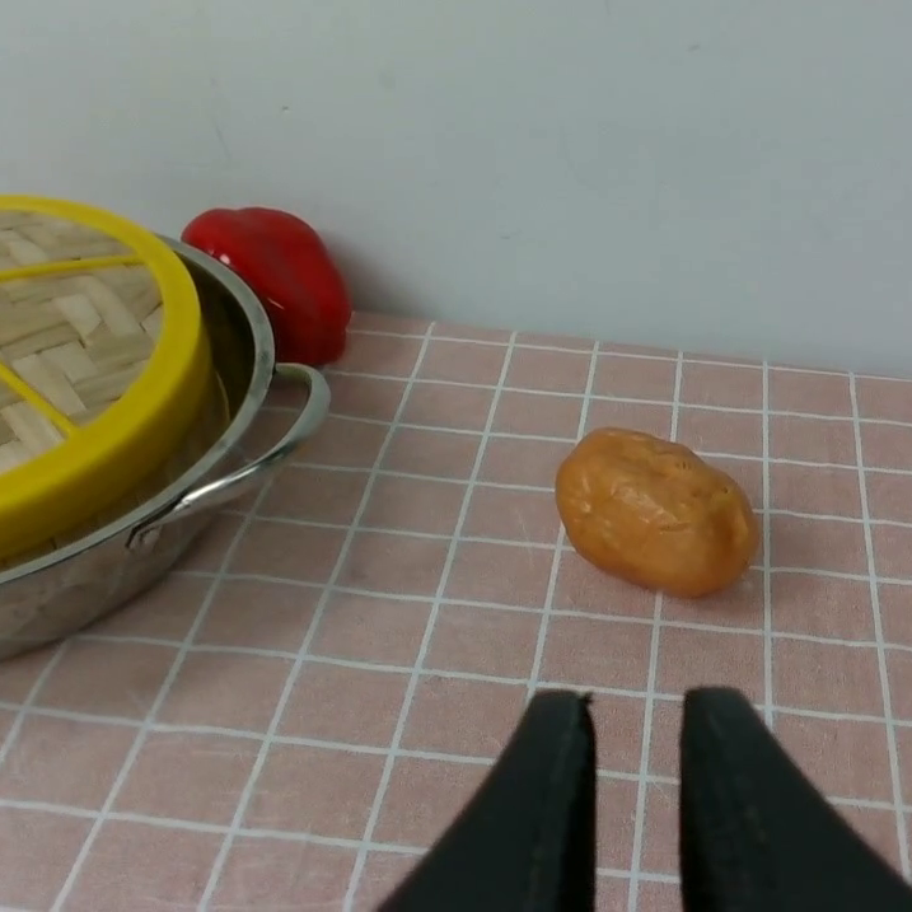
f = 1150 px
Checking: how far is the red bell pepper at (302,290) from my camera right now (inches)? Around 24 inches.
